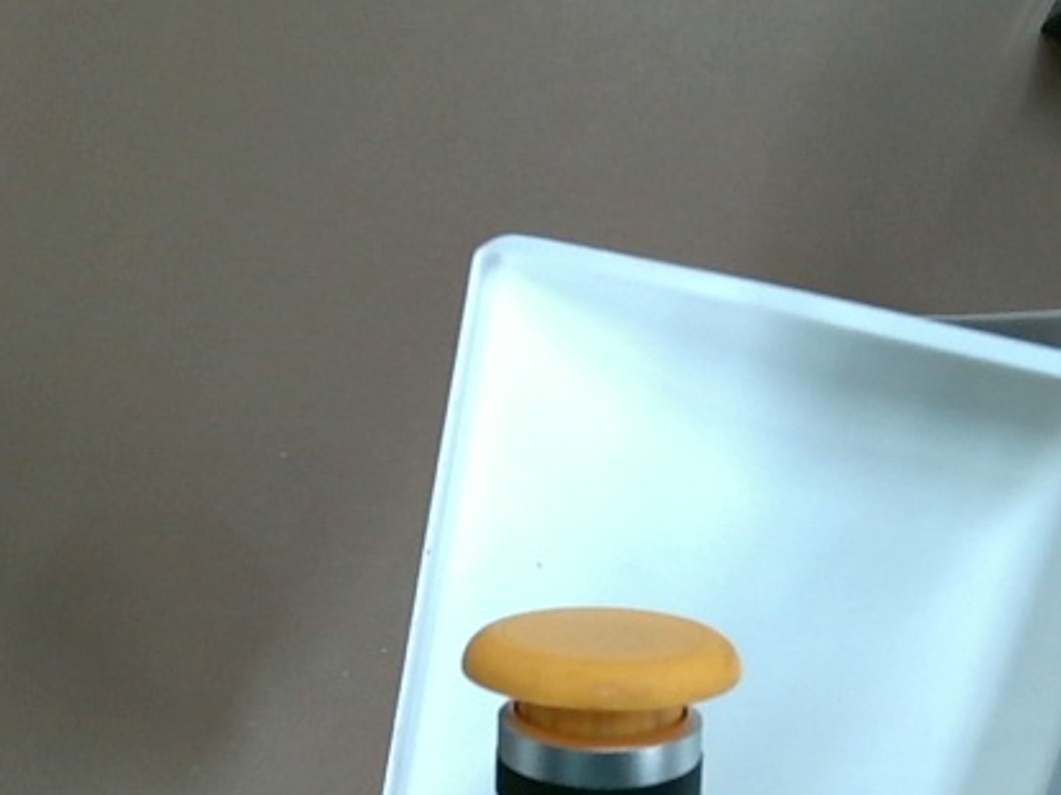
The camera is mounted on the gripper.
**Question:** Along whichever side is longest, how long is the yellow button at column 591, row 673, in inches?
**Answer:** I'd put the yellow button at column 591, row 673 at 1.5in.

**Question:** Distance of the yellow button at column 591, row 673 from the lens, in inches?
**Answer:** It's about 5.4in away.

